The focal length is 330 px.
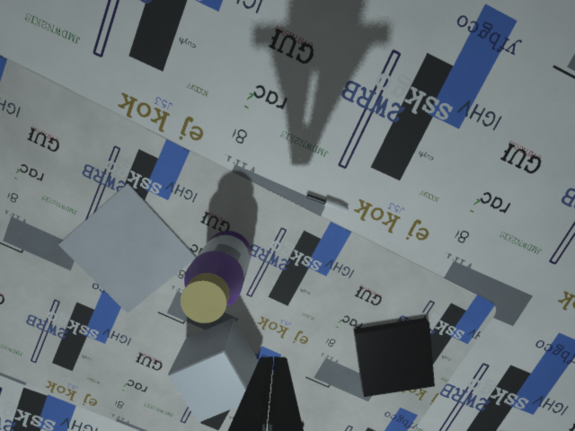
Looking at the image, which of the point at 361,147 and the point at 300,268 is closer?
the point at 361,147

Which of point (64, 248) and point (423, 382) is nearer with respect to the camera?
point (64, 248)

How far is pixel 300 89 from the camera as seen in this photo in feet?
0.913

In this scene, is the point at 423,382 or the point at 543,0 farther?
the point at 423,382

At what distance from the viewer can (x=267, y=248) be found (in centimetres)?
30.8

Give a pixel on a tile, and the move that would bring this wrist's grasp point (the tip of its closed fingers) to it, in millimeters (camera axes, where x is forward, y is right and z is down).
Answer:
[128, 249], offset (136, -142, -43)

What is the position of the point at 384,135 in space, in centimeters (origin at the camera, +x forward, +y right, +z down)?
(28.7, 8.5, -7.1)

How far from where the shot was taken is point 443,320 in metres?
0.326

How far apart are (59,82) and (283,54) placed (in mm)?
190

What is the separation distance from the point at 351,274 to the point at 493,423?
23.8 cm

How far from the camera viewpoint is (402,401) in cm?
34.6

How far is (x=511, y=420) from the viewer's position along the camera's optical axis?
1.160 ft

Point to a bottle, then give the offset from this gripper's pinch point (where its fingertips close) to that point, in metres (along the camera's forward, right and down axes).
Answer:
(216, 277), offset (0.050, -0.041, -0.034)

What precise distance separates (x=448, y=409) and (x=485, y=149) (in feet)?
0.901

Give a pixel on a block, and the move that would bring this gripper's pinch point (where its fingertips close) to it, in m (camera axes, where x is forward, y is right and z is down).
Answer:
(214,369), offset (0.105, -0.054, 0.055)

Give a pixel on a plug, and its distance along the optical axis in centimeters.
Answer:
(329,204), 29.2 centimeters

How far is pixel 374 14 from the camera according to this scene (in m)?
0.267

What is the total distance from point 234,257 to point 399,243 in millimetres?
158

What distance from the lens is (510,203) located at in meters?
0.302

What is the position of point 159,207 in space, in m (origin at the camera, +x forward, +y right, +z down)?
(0.299, -0.117, -0.007)

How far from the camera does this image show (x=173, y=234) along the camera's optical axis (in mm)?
302
